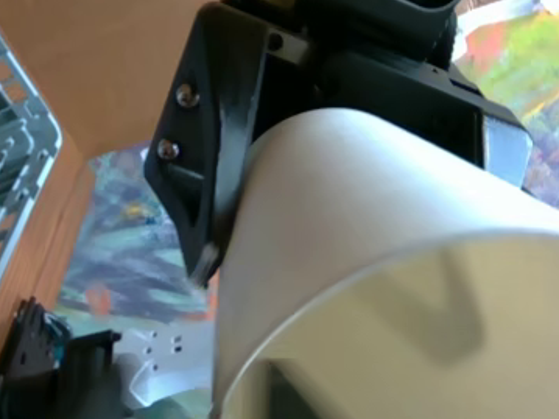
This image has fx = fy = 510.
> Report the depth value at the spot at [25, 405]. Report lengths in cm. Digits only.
48.3
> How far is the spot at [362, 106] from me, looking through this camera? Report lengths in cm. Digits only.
17.1
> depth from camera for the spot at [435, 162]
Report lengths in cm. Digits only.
10.8
